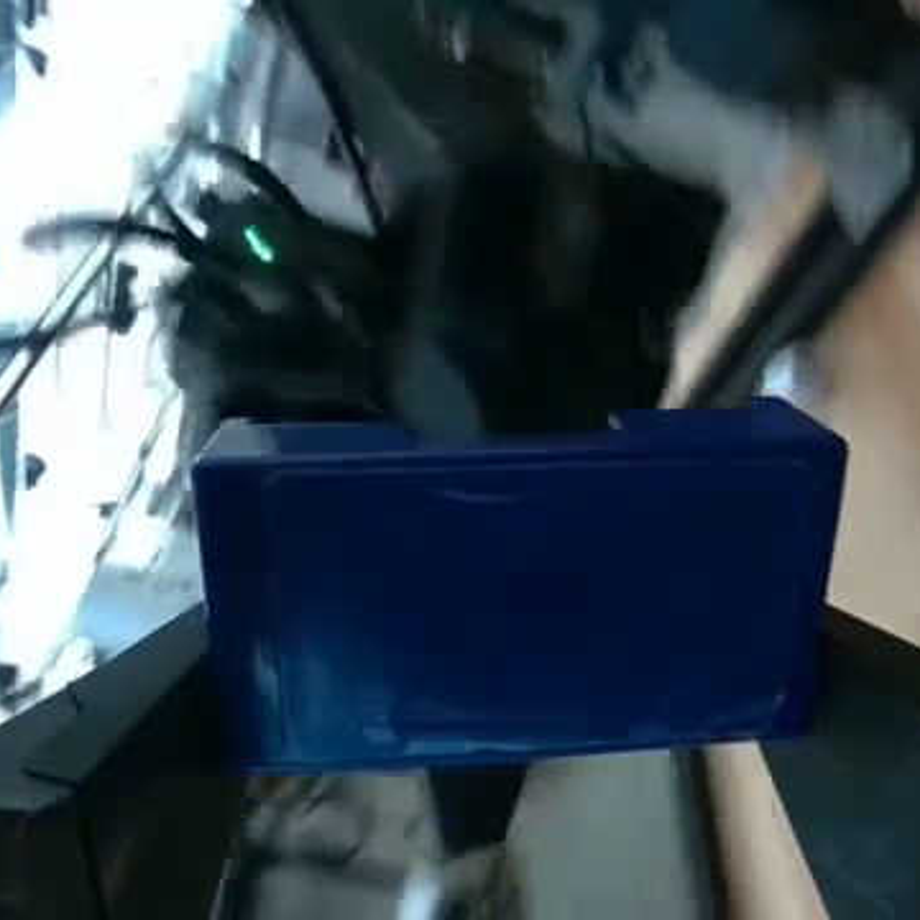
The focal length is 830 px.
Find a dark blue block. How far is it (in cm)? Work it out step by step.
Position in the image: (512, 599)
Endpoints: (207, 599), (827, 575)
Size in the image = sqrt((827 - 207)^2 + (599 - 575)^2) = 620 px
Real size ≈ 6.0 cm
Distance from the camera = focal length * real size / size in the image = 830 * 6.0 / 620 = 8.0 cm
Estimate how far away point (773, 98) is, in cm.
45.2
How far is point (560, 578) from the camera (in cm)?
7.9
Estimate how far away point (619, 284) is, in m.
0.170
